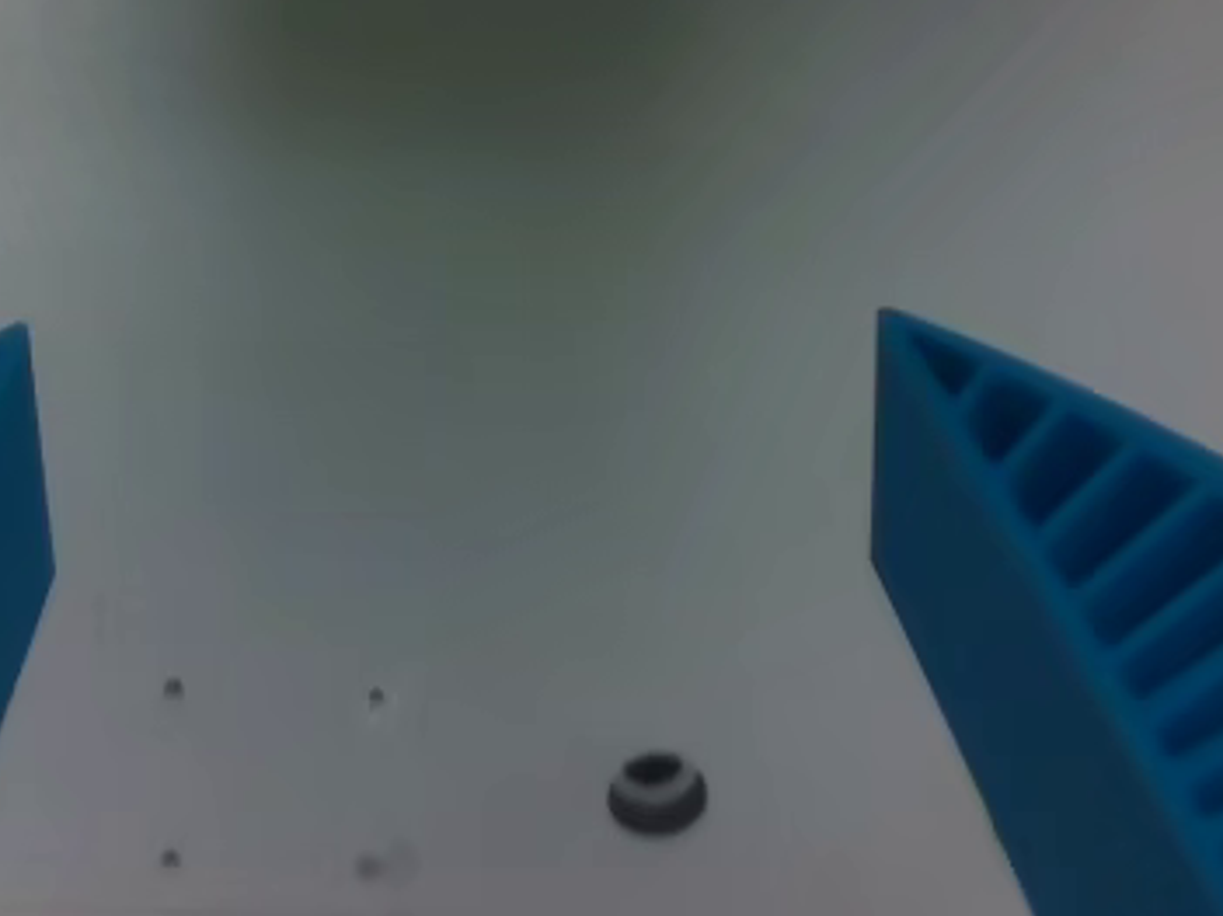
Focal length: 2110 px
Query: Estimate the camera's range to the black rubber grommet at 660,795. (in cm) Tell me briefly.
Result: Depth: 38.0 centimeters.
